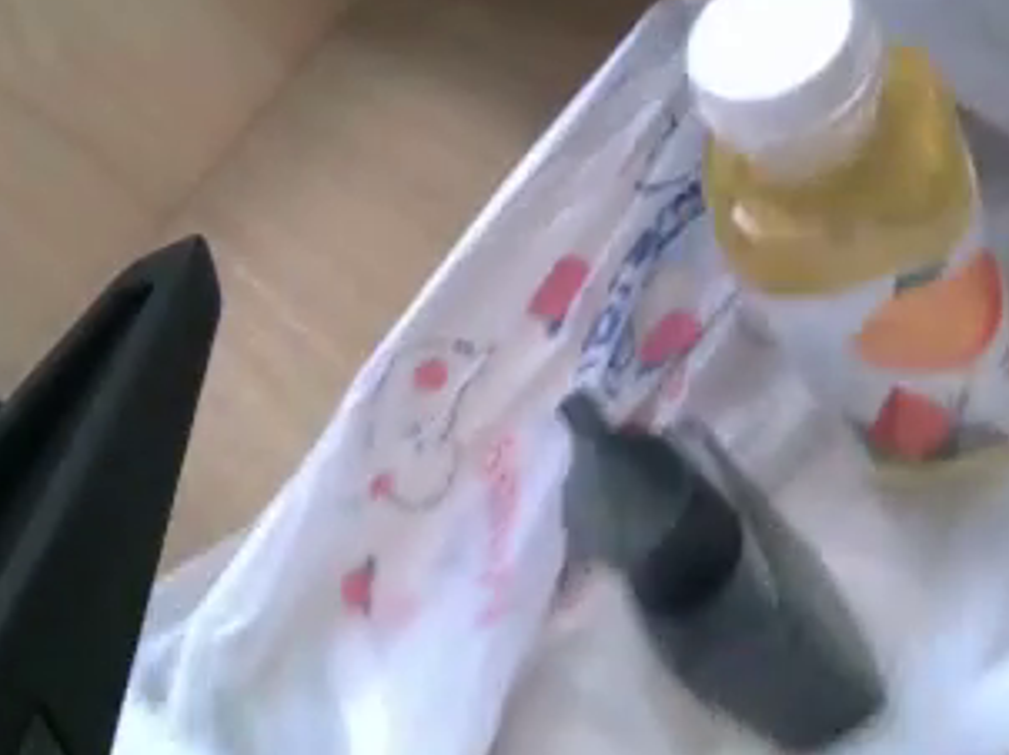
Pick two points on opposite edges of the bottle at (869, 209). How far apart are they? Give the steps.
Real size ≈ 5.8 cm
Endpoints: (724, 253), (974, 178)
Size in the image = √((974 - 724)² + (253 - 178)²) = 261 px
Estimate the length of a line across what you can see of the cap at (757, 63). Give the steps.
Real size ≈ 3.7 cm
Endpoints: (695, 95), (862, 12)
Size in the image = √((862 - 695)² + (95 - 12)²) = 186 px
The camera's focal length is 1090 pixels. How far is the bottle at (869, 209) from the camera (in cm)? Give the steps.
Distance from the camera = focal length × real size / size in the image = 1090 × 5.8 / 261 = 24.2 cm
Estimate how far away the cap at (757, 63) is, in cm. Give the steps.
Distance from the camera = focal length × real size / size in the image = 1090 × 3.7 / 186 = 21.7 cm
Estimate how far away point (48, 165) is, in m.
0.57
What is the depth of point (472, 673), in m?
0.34
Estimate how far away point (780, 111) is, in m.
0.22
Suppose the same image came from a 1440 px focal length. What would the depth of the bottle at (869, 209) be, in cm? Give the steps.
Distance from the camera = focal length × real size / size in the image = 1440 × 5.8 / 261 = 32.0 cm
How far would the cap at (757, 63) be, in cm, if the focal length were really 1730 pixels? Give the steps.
Distance from the camera = focal length × real size / size in the image = 1730 × 3.7 / 186 = 34.4 cm
